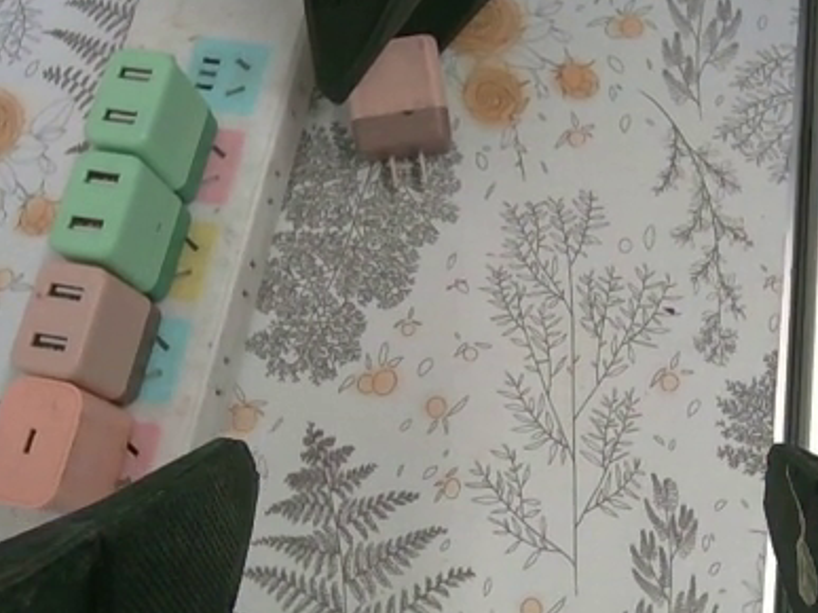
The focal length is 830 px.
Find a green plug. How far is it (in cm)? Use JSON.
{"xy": [149, 115], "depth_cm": 29.5}
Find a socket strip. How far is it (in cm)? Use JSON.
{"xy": [227, 13], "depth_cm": 35.9}
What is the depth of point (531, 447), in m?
0.338
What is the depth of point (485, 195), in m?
0.367
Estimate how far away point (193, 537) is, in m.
0.121
